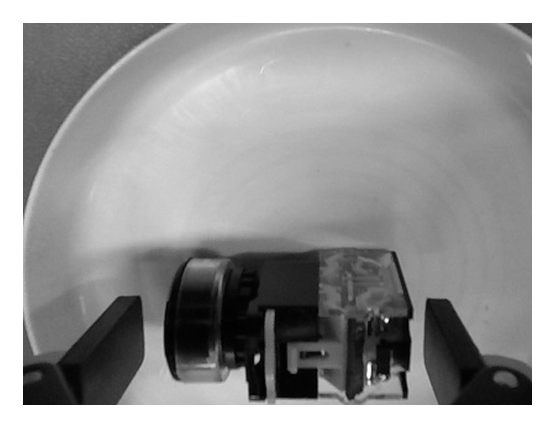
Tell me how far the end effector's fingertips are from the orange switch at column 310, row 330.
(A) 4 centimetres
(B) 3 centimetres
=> (A) 4 centimetres
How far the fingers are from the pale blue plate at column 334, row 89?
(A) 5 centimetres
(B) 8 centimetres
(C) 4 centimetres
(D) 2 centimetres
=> (B) 8 centimetres
